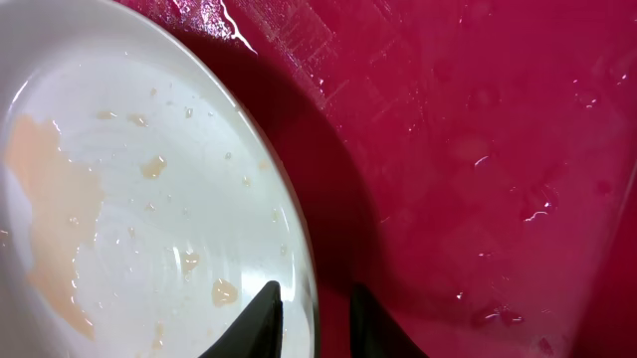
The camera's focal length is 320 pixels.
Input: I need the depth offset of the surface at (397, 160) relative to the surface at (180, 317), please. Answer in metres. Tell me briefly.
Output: About -0.034 m.
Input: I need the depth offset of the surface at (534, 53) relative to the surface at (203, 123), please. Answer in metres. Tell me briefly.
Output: About -0.029 m.
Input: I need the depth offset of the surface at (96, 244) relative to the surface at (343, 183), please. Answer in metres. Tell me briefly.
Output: About 0.036 m.
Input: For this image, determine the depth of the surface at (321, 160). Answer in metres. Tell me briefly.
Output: Looks like 0.097 m.
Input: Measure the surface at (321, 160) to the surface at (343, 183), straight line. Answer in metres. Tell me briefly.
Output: Just about 0.009 m.
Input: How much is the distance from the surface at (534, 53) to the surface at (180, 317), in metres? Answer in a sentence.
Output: I get 0.142 m.
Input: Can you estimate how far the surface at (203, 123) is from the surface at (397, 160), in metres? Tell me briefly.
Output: Just about 0.061 m.
